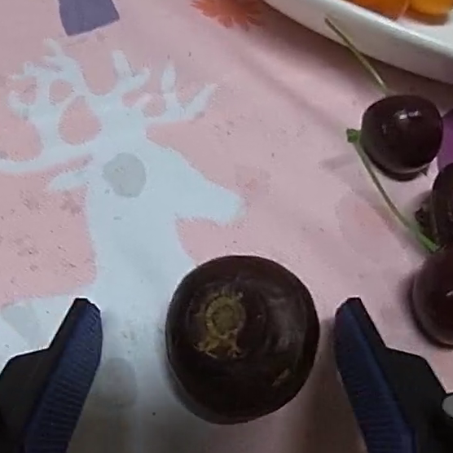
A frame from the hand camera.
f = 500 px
**Please tell me the depth of the dark round fruit at [241, 339] as seen from the camera.
Options: 3 cm | 11 cm | 6 cm**
11 cm

**What does the dark round fruit at [241, 339] measure across?
Options: 4 cm | 6 cm**
4 cm

